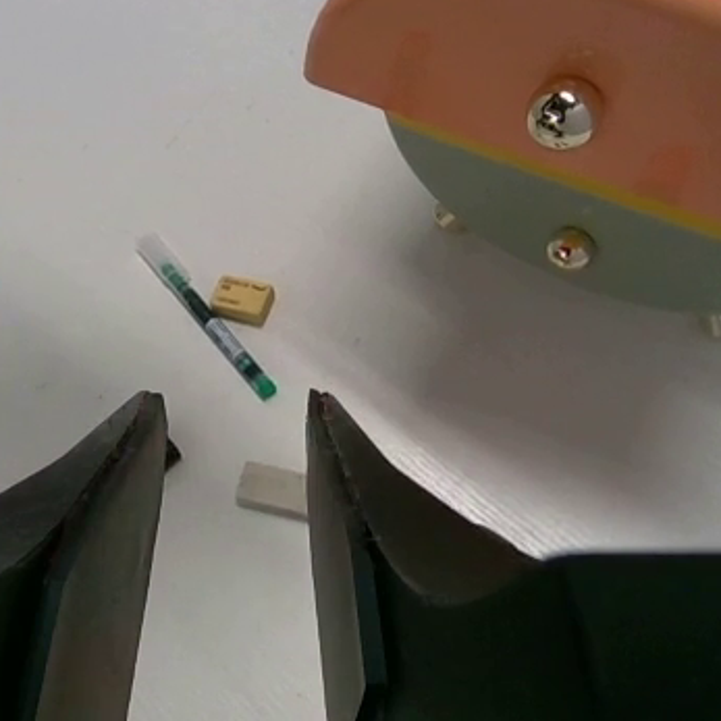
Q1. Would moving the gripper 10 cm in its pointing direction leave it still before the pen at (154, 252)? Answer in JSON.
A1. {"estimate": true}

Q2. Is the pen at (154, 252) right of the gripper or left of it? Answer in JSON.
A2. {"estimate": "left"}

